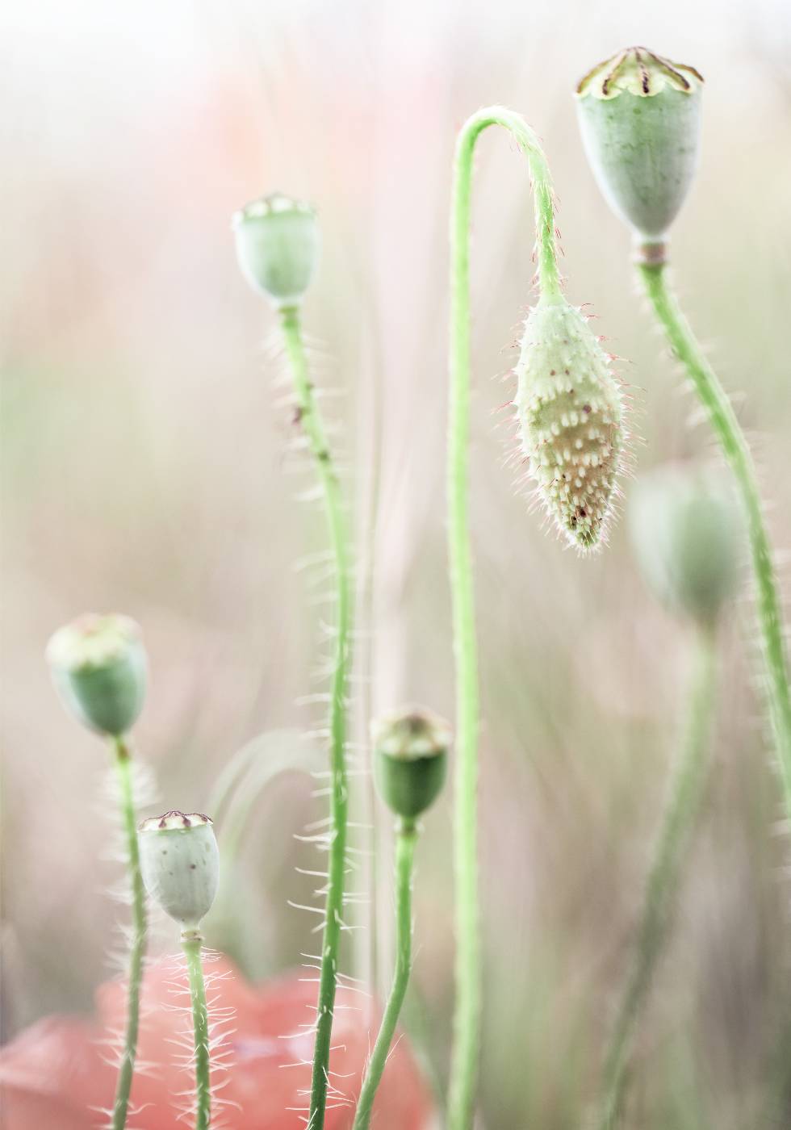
Input: How wide does the green seed pod @ <568, 420> measure (centimetres)? Number only.
Output: 1.0
Input: Check the length of the green seed pod @ <568, 420>. In centimetres, please. Number only.
Output: 2.4
